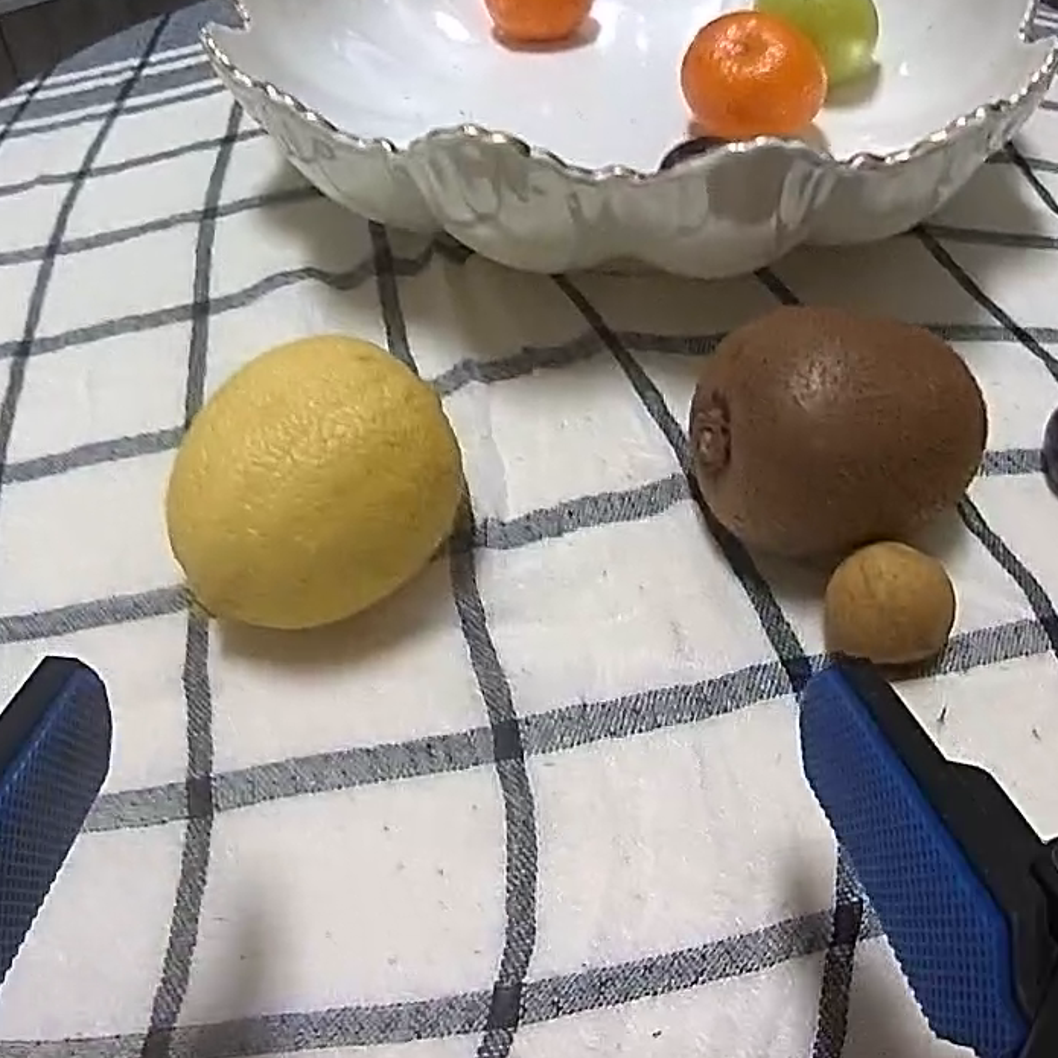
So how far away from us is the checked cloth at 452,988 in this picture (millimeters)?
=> 140 mm
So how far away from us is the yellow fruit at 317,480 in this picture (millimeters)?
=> 168 mm
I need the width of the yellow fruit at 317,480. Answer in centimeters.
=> 5.8 cm
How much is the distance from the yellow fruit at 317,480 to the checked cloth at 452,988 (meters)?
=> 0.095 m
